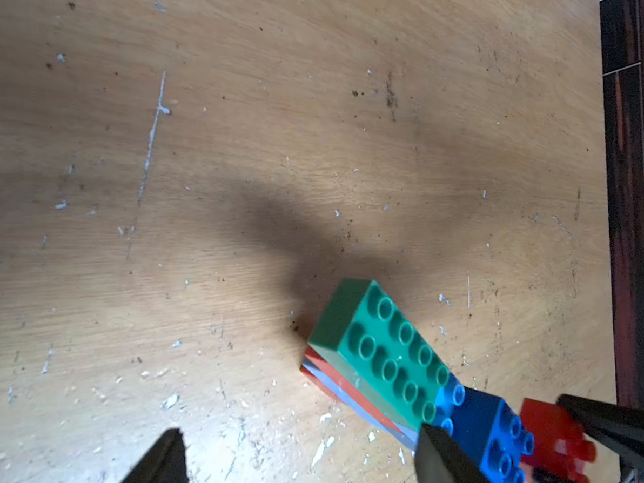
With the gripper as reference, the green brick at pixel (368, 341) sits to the right.
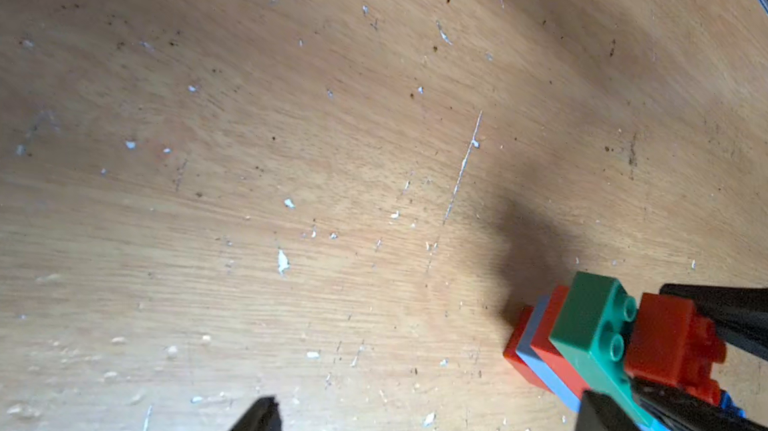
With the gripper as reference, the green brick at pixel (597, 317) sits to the right.
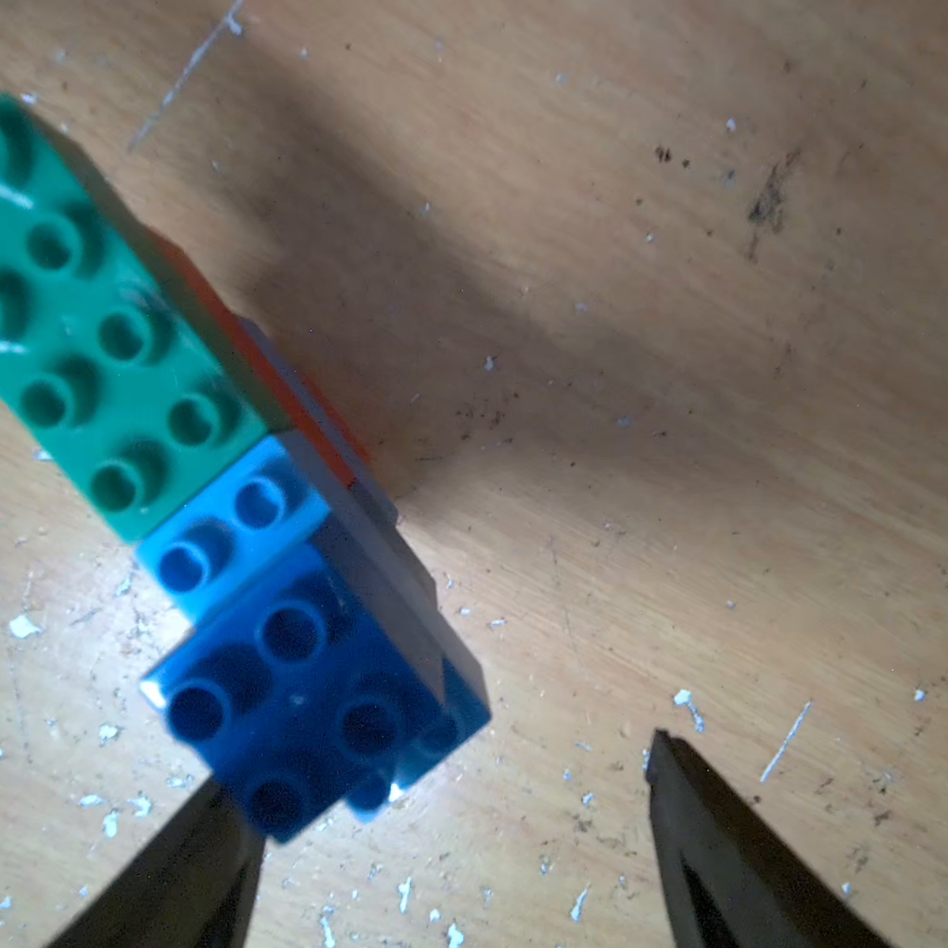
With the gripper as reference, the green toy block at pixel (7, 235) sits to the left.
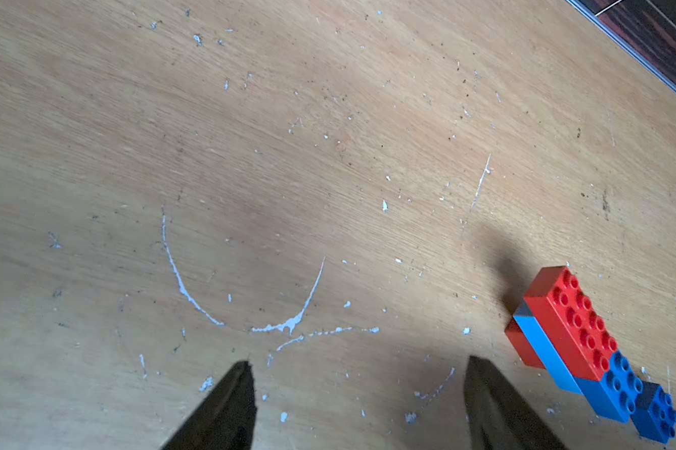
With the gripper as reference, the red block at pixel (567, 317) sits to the right.
